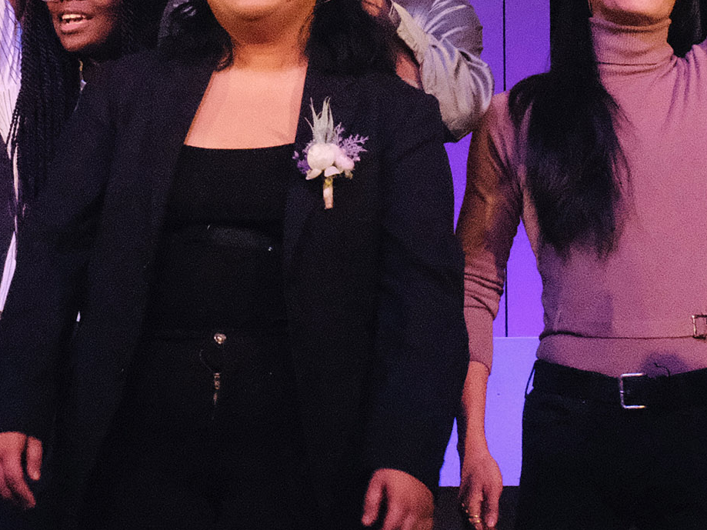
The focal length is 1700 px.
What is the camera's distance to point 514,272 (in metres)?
4.81

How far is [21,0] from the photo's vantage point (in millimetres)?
3038

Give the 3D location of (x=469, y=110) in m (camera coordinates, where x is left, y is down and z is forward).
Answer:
(-0.19, -0.25, 2.76)

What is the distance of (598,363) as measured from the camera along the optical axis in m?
2.80

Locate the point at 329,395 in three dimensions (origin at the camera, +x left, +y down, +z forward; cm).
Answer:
(3, 16, 215)

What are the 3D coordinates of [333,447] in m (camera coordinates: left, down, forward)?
(0.03, 0.23, 2.14)

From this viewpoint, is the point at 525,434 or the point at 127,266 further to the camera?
the point at 525,434

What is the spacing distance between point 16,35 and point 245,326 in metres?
1.10

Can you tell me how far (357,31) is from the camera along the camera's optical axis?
2426 millimetres

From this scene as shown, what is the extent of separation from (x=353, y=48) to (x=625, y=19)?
790 mm

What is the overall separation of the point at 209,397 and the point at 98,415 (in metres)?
0.14

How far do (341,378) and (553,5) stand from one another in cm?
295

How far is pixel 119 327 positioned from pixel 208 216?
189mm

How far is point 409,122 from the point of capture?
7.59ft

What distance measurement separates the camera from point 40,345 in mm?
2214

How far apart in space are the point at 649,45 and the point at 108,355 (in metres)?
1.30

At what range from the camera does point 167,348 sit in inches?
86.0

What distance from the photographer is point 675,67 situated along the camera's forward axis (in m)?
3.02

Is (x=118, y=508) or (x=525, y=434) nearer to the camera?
(x=118, y=508)

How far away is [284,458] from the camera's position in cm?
216

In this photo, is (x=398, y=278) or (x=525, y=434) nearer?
(x=398, y=278)
